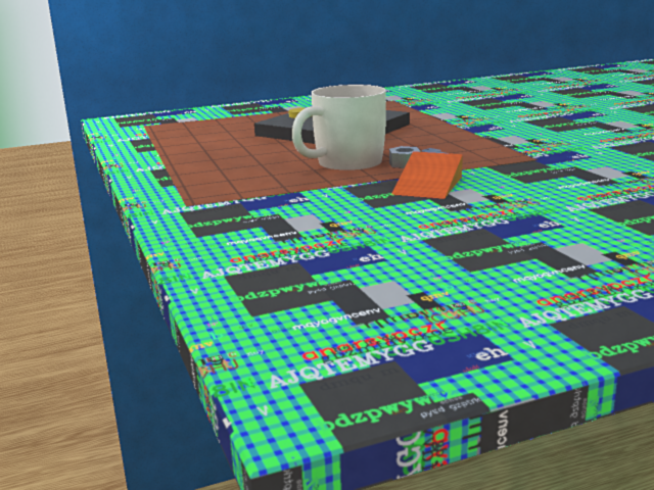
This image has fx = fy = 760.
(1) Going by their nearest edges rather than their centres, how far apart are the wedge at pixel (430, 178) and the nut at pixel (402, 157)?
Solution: 0.8 inches
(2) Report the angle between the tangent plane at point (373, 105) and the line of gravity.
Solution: 0 degrees
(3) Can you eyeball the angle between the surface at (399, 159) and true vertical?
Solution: 0 degrees
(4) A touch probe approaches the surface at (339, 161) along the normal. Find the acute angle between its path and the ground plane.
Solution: 9 degrees
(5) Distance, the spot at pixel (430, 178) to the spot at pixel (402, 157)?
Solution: 3.1 inches
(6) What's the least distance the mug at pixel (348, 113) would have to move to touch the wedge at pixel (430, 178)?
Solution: 1.9 inches
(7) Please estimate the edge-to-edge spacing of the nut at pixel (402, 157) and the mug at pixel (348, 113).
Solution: 0.3 inches
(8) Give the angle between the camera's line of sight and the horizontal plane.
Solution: 21 degrees
